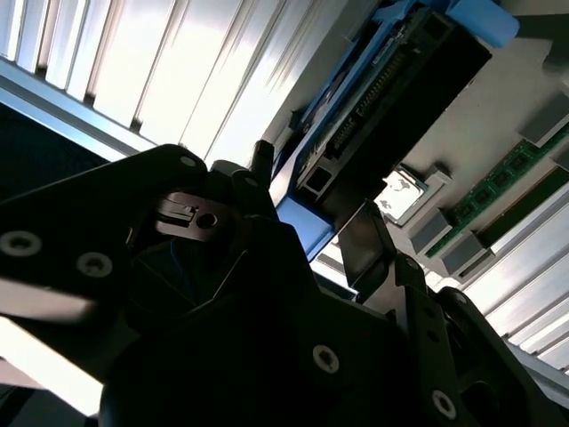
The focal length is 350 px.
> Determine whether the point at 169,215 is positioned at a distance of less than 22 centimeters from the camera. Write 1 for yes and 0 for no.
1
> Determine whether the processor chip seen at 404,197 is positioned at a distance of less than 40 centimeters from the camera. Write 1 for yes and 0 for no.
1
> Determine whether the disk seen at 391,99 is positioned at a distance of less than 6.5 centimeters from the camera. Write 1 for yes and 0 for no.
0
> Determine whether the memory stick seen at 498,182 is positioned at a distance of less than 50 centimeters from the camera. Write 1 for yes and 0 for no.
1
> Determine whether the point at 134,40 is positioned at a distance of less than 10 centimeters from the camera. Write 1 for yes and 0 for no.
0
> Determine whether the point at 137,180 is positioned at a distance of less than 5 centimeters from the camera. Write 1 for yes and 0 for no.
0
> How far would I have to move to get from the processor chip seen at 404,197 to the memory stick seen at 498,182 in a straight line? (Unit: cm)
6.4 centimeters
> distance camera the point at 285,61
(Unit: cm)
24.5 centimeters
